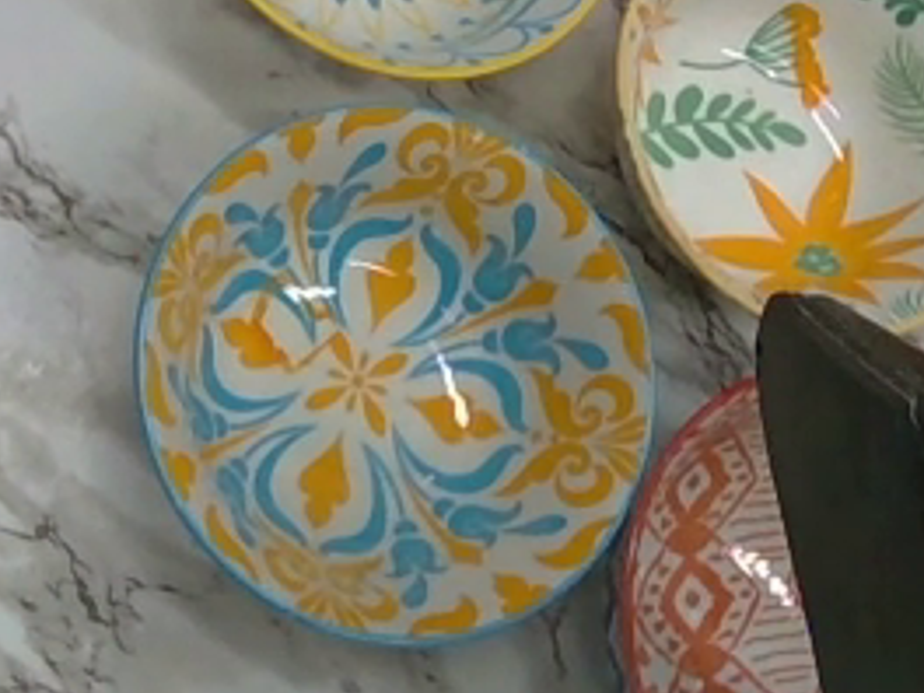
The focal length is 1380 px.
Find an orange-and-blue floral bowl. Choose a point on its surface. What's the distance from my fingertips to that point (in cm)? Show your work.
Where the fingertips would meet: pixel (359, 326), depth: about 14.9 cm
Orange-and-blue floral bowl: pixel (393, 362), depth: about 35.2 cm
Forward = object depth - fingertip depth = 35.2 - 14.9 = 20.3 cm
Right of the fingertips: about -0.1 cm
Down from the fingertips: about 3.4 cm
Straight-line distance = sqrt(forward^2 + right^2 + down^2) = sqrt(20.3^2 + (-0.1)^2 + 3.4^2) = 20.6 cm
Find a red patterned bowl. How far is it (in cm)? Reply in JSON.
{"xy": [712, 635], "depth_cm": 35.7}
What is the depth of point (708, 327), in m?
0.40
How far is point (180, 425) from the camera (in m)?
0.30
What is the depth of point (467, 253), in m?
0.35
